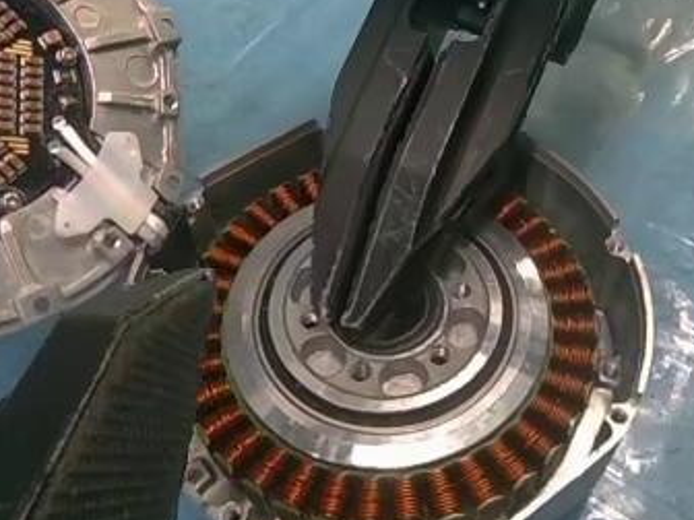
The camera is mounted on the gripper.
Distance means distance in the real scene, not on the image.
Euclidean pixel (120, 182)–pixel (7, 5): 4 centimeters
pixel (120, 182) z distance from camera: 15 centimeters
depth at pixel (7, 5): 15 centimeters
